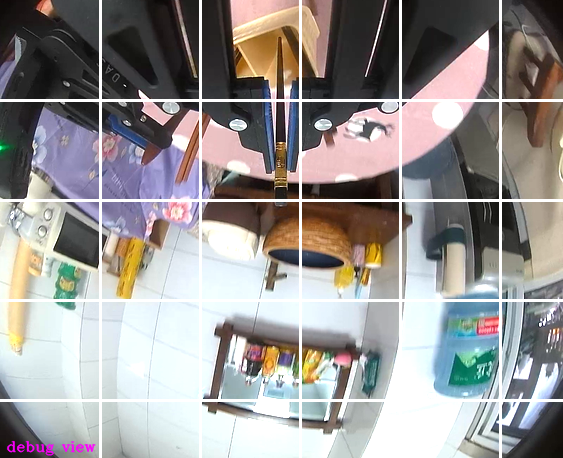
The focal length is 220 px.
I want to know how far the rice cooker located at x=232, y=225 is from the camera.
73.6 cm
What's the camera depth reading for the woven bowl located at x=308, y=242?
76.4 cm
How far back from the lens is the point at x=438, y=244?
61.4 cm
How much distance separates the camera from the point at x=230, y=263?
119.5 cm
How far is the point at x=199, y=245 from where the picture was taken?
124.4 cm
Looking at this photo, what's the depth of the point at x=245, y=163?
60.3 cm
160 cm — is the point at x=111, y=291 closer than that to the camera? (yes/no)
yes
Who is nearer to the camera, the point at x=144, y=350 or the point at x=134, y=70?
the point at x=134, y=70
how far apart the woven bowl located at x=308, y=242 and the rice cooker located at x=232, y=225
27.4 cm
